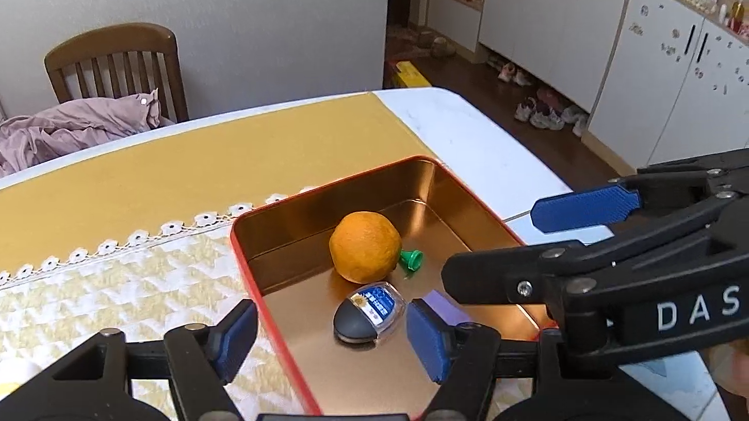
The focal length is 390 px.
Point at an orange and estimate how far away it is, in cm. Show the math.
Location: (366, 245)
Opposite edges: (344, 277), (386, 217)
Apparent size = √((386 - 344)² + (277 - 217)²) = 73 px
Actual size ≈ 5.2 cm
Depth = focal length × actual size / apparent size = 390 × 5.2 / 73 = 27.8 cm
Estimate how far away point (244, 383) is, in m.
0.247
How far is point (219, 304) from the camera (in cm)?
29.1
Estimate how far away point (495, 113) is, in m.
1.925
